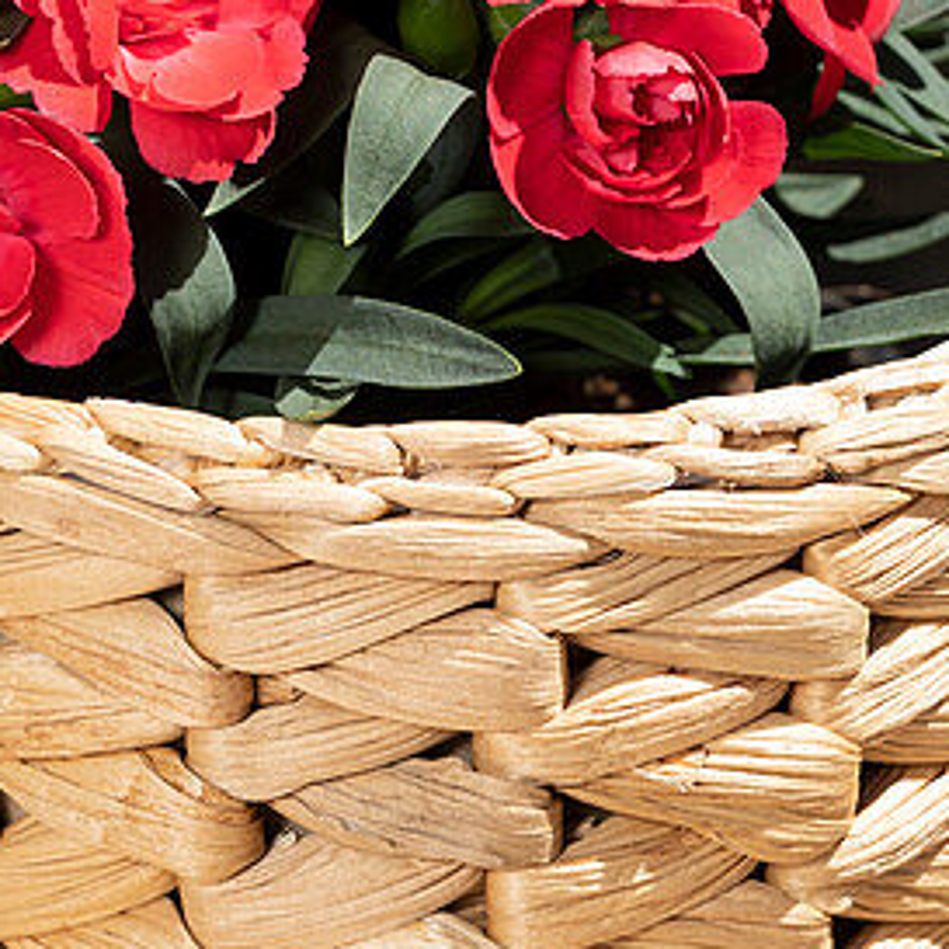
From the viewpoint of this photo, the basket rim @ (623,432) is 56 cm away.
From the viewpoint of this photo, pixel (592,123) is 57 cm away.
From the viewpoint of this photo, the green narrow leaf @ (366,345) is 58 cm away.
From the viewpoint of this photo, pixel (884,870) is 58 cm away.
